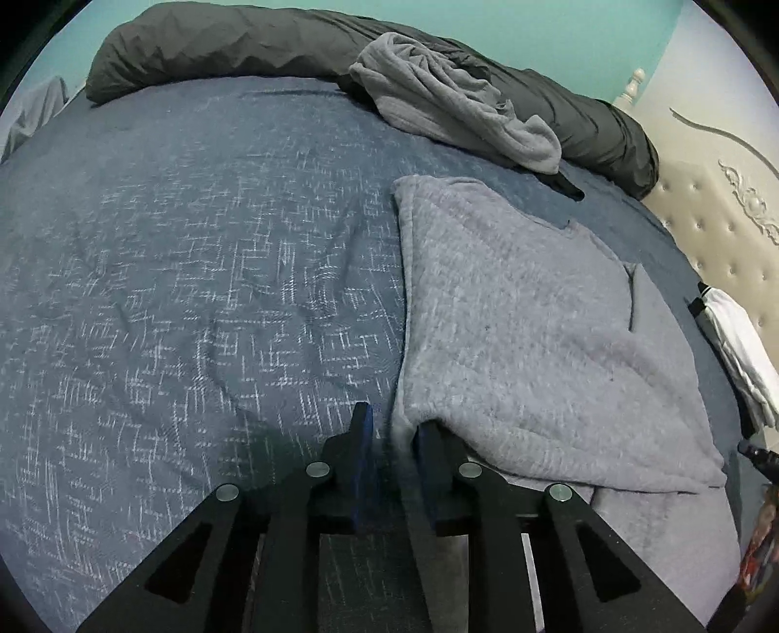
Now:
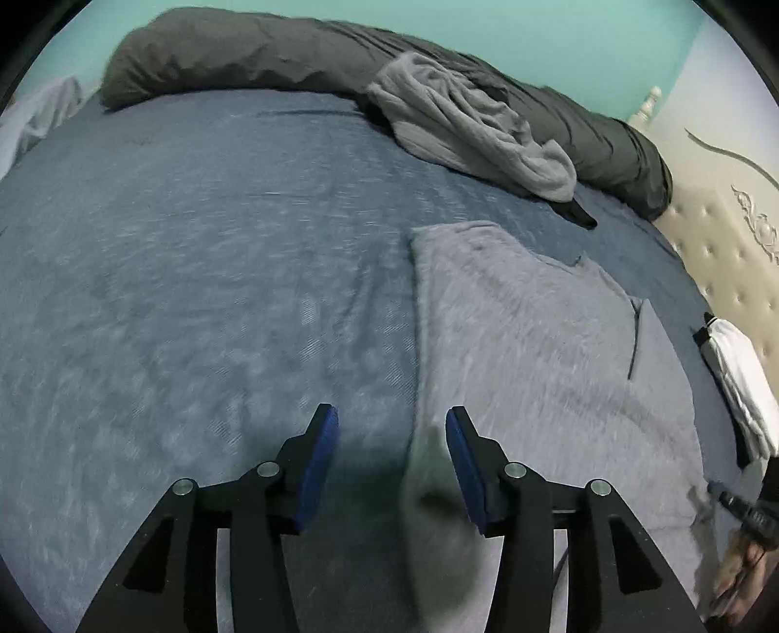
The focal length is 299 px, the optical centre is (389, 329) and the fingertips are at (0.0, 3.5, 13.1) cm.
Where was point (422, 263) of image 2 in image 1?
[404, 206]
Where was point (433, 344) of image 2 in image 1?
[418, 277]
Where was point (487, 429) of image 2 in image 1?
[486, 364]
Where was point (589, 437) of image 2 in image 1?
[598, 385]
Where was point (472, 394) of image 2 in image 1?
[465, 326]
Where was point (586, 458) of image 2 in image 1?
[598, 407]
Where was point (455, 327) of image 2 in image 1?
[442, 261]
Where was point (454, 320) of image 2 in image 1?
[440, 254]
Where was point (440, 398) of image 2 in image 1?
[429, 326]
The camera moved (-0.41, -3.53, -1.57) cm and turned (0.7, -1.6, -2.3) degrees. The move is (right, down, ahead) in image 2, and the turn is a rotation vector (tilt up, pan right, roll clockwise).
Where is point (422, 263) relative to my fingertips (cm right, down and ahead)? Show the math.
In image 1: (404, 206)
Lens distortion: too large to triangulate
Depth ≈ 22.3 cm
Right of the camera ≈ 2.5 cm
Down from the camera ≈ -5.1 cm
Offset = (right, down, depth) - fingertips = (2.5, -5.1, 22.3) - (0.0, 3.5, 13.1) = (2.5, -8.6, 9.2) cm
Between the fingers? no
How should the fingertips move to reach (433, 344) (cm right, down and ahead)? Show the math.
In image 1: (418, 277)
Lens distortion: small
Corrected for the turn = (418, 277) rotated by (-0.7, 1.6, 2.3) degrees = (428, 282)
Shift in y = 282 - 344 = -62 px
Pixels from centre = 282 - 329 = -47 px
Depth = (focal length × move down - pixels from centre × move ahead) / shift = (299 × (-3.53) - (-47) × (-1.57)) / (-62) = (-1055.47 - 73.79) / (-62) = -1129.26 / (-62) = 18.2 cm
Right of the camera = (x - centre x) × depth / focal length = (433 - 389) × 18.2 / 299 = 2.7 cm
Down from the camera = (y - centre y) × depth / focal length = (344 - 329) × 18.2 / 299 = 0.9 cm
Offset = (right, down, depth) - fingertips = (2.7, 0.9, 18.2) - (0.0, 3.5, 13.1) = (2.7, -2.6, 5.1) cm
Between the fingers? no
